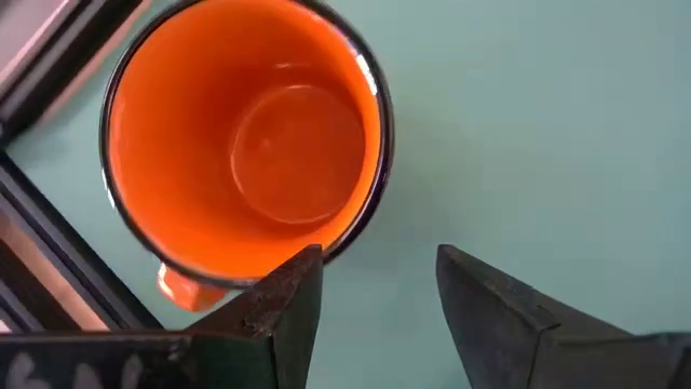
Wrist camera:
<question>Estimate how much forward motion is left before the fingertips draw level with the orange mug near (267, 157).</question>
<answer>80 millimeters along the approach axis.</answer>
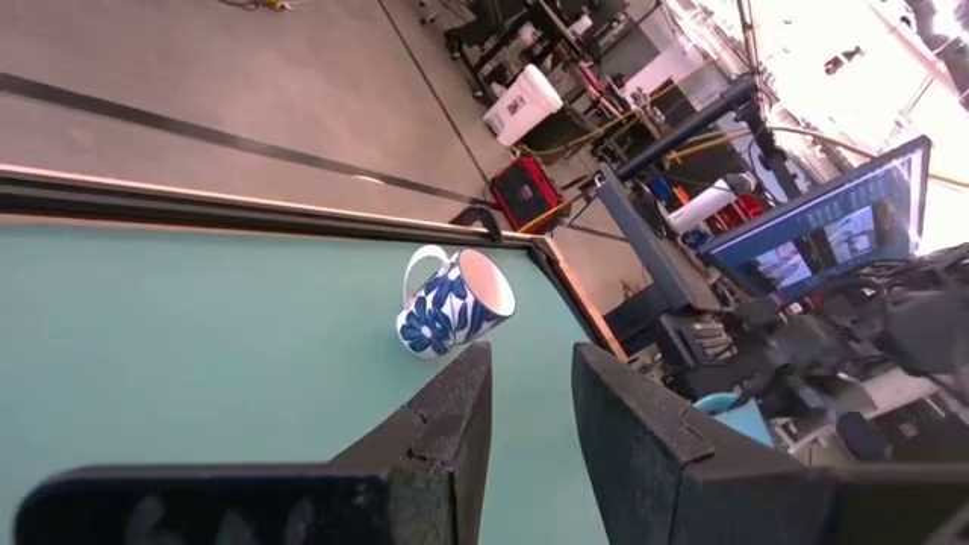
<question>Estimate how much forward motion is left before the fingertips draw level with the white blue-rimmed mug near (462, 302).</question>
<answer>333 millimeters along the approach axis.</answer>
